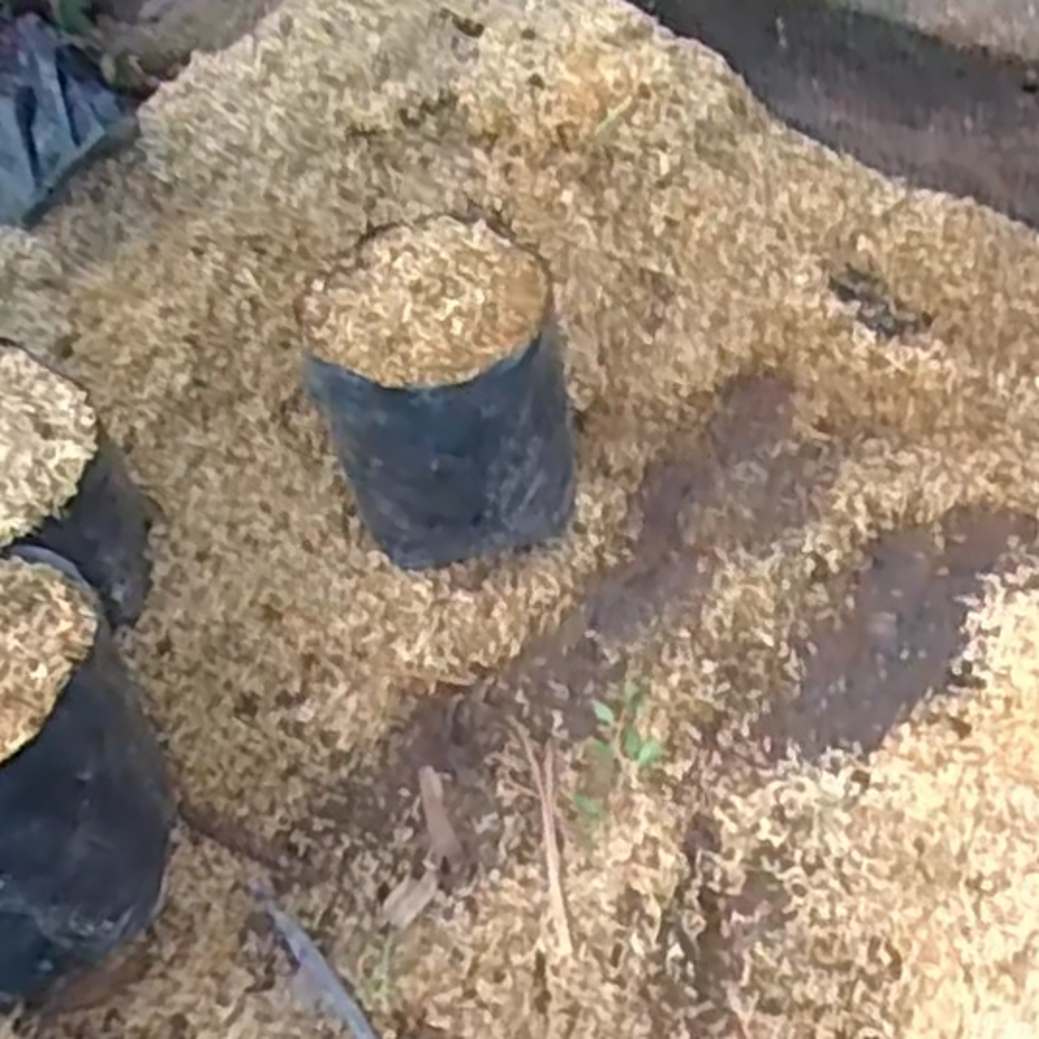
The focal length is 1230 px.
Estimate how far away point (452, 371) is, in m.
0.693
